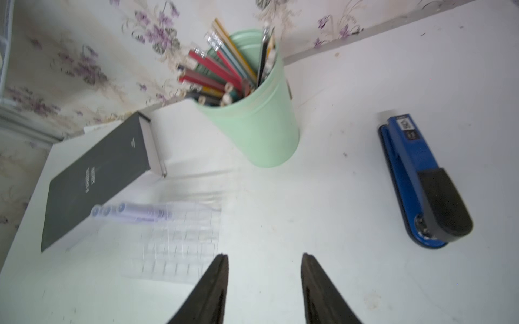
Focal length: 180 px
Operator: Along the viewing direction, how far away is the book at 121,165 in cm? Leave out the unit.
Robot: 36.8
Operator: left or right to line up w/ the book at 121,165?
Robot: left
